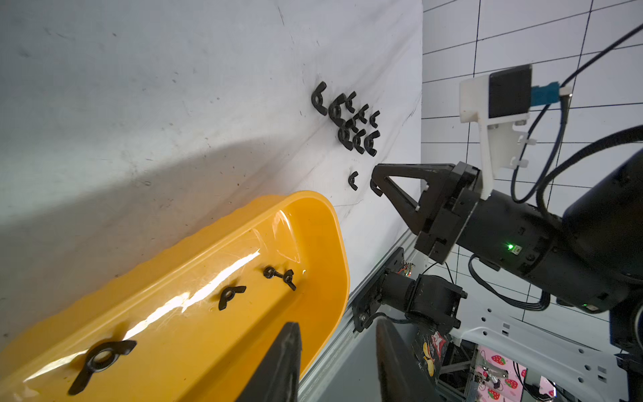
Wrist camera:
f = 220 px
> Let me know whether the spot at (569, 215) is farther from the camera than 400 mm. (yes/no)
no
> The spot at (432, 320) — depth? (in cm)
~38.0 cm
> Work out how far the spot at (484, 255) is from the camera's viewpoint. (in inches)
~7.4 in
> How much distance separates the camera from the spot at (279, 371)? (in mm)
~64 mm
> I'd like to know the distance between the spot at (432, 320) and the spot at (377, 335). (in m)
~0.368 m
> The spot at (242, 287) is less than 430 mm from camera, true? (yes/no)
yes
